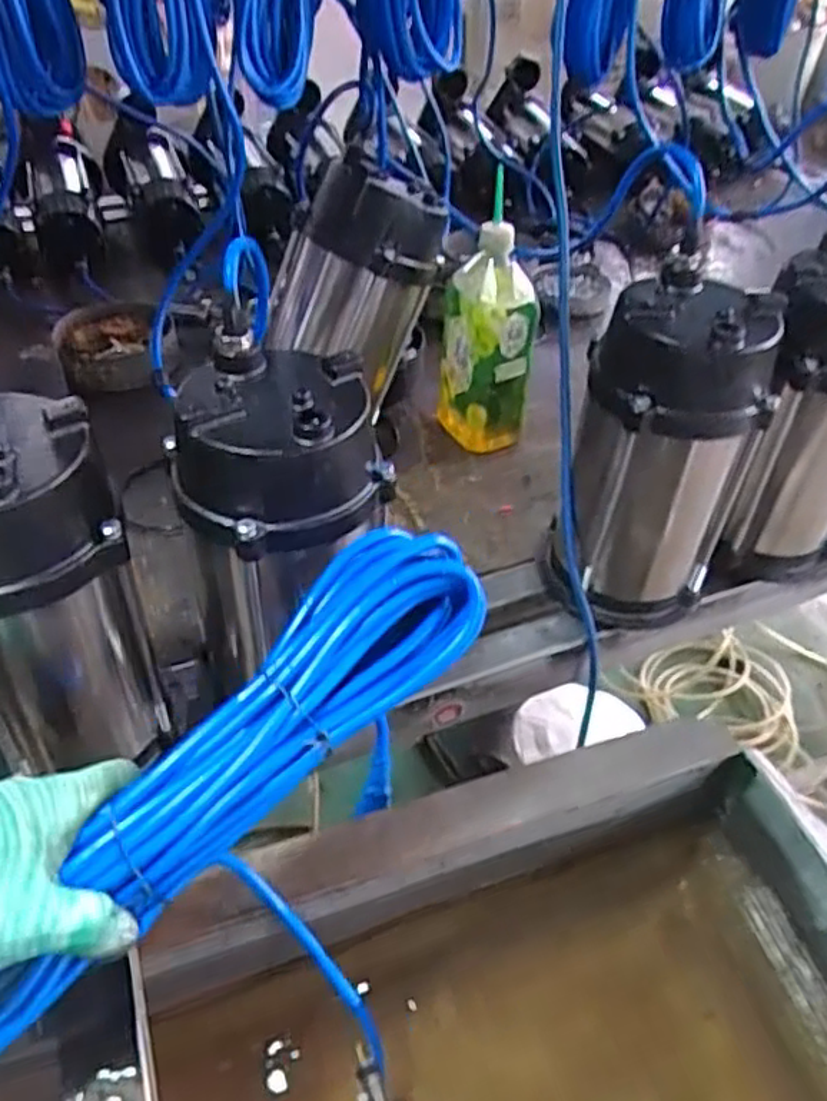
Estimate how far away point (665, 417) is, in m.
0.590
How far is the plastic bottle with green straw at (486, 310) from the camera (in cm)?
81.9
